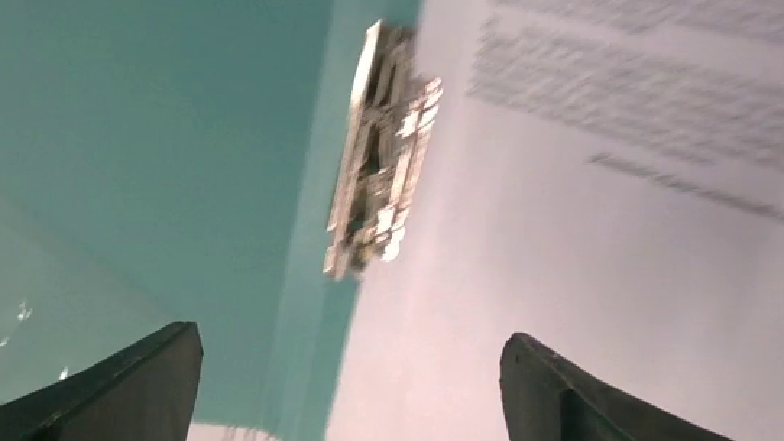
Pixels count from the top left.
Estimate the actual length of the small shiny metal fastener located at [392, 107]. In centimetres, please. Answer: 9.7 cm.
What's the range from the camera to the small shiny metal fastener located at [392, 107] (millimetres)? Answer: 228 mm.
